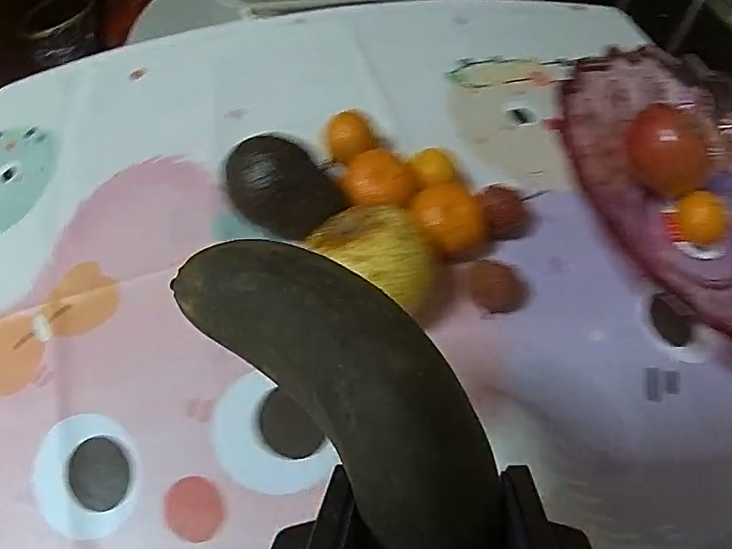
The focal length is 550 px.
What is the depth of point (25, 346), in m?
0.264
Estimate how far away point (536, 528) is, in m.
0.092
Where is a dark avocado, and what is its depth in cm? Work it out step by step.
Position in the image: (276, 186)
Endpoints: (245, 219), (311, 157)
Span in the image = sqrt((311 - 245)^2 + (219 - 157)^2) = 91 px
True span: about 5.0 cm
Distance = focal length * true span / span in the image = 550 * 5.0 / 91 = 30.2 cm
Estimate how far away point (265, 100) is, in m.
0.365
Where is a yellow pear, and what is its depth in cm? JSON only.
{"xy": [382, 255], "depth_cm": 25.7}
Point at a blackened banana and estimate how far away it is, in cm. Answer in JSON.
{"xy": [364, 454], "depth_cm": 10.1}
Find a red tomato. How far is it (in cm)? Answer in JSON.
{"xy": [667, 150], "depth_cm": 32.2}
